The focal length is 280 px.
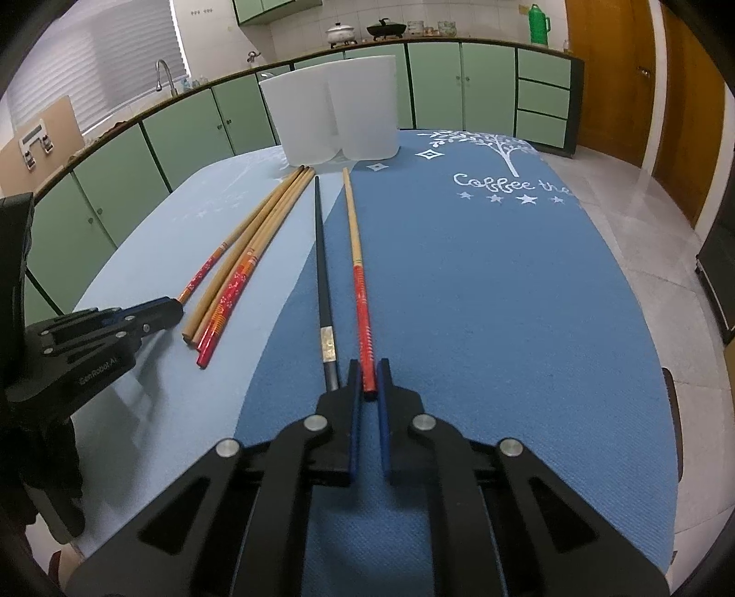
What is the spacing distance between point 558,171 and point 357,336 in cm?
183.7

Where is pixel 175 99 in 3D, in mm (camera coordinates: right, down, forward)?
(-1035, -1077, 941)

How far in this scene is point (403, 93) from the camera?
5.263 ft

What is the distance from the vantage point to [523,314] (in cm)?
13.4

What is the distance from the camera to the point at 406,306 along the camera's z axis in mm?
150

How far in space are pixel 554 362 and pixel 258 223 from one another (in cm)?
23.5

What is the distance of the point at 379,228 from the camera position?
20.1 cm

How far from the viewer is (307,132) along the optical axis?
28.1cm

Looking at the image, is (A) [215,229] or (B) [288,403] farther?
(A) [215,229]

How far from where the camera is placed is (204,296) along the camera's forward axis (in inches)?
6.67

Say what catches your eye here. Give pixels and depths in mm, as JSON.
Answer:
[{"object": "black chopstick", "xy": [321, 275], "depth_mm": 170}, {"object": "darker blue mat", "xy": [483, 285], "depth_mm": 152}]

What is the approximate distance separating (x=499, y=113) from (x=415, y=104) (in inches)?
23.83

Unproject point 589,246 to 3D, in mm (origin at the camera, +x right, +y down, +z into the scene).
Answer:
(164, -40, 159)

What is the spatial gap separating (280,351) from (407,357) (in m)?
0.066

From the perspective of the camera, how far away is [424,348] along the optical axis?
5.18 inches

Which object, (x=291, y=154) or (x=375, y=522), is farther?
(x=291, y=154)

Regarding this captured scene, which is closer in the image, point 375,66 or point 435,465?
point 435,465

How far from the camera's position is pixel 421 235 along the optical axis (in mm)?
188
